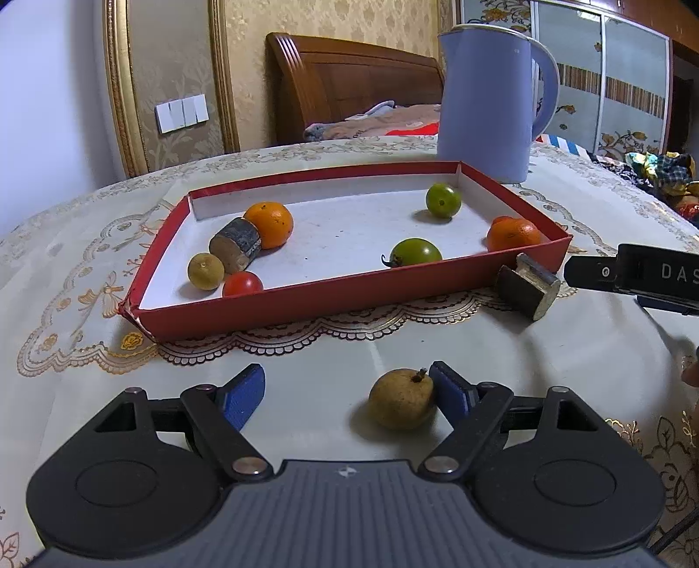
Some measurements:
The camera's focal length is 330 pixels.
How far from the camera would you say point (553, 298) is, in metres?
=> 0.188 m
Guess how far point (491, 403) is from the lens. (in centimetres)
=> 8.5 cm
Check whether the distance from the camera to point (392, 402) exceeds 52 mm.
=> yes
